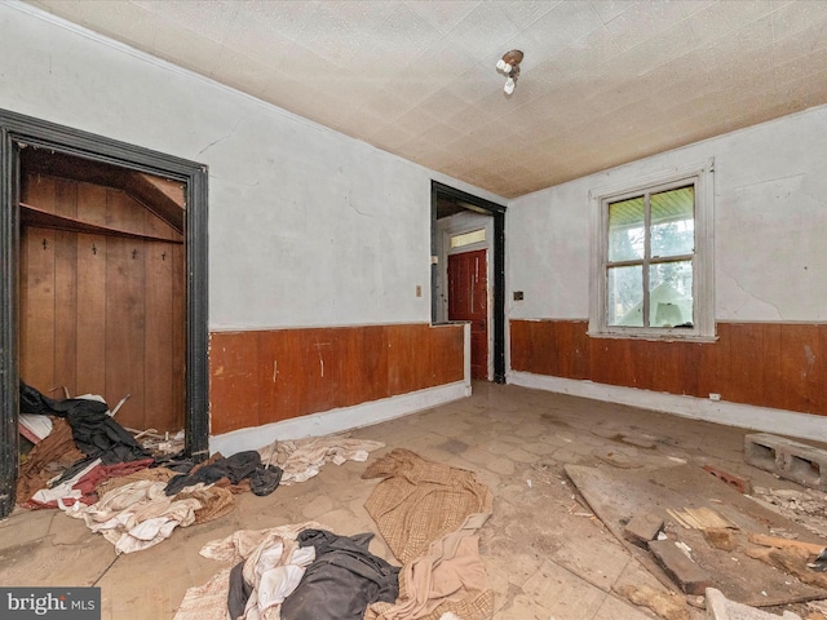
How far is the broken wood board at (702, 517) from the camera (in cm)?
181.1
